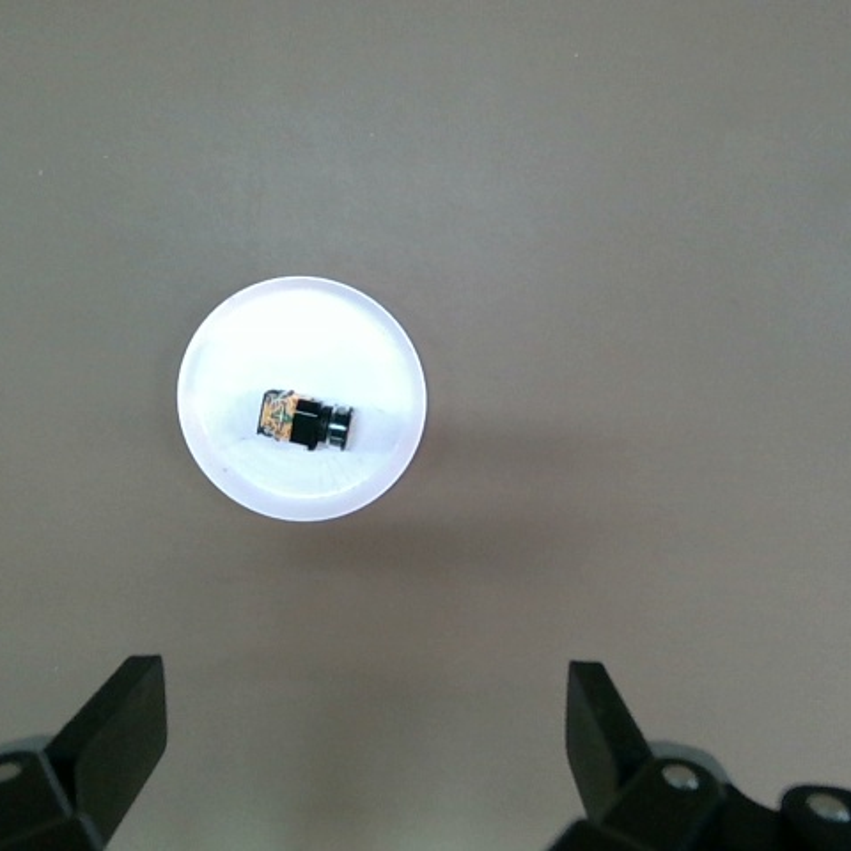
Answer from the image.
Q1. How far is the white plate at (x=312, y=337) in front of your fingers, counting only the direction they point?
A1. 367 millimetres.

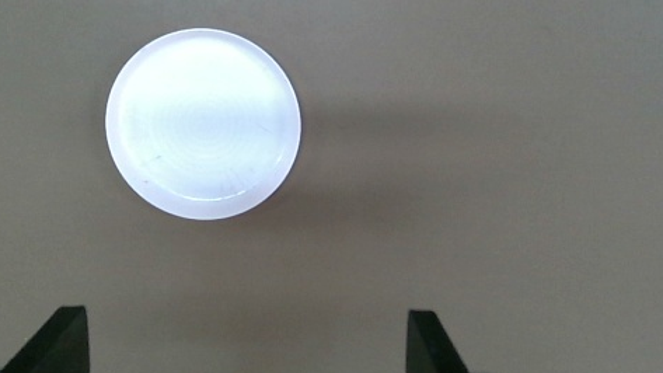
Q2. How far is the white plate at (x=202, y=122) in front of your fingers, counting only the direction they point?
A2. 370 millimetres.

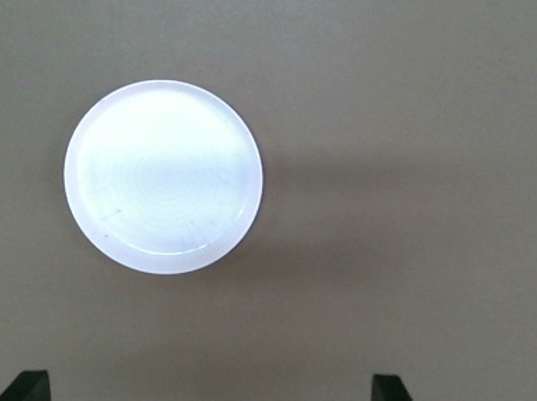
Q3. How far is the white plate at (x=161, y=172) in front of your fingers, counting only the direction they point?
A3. 364 millimetres.

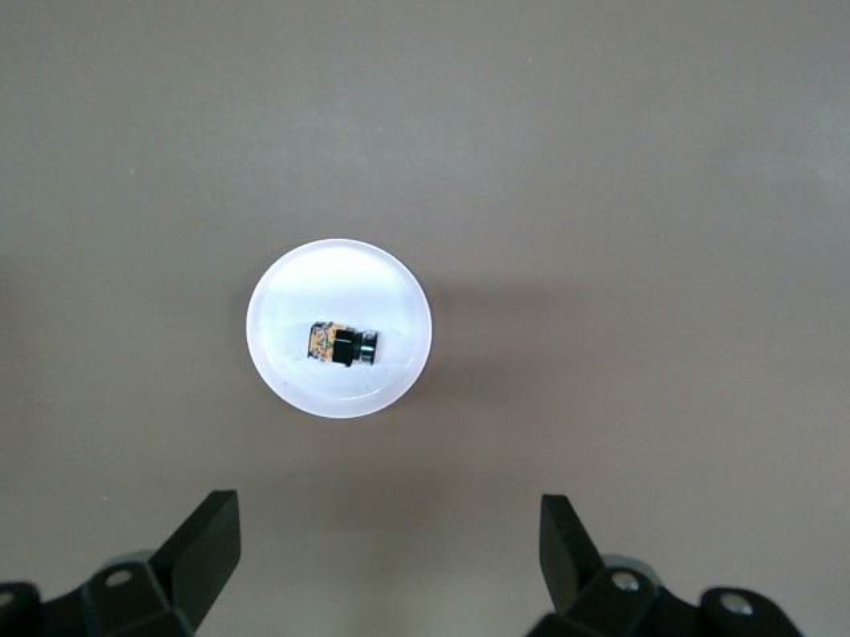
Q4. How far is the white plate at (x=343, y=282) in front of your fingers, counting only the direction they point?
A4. 366 millimetres.

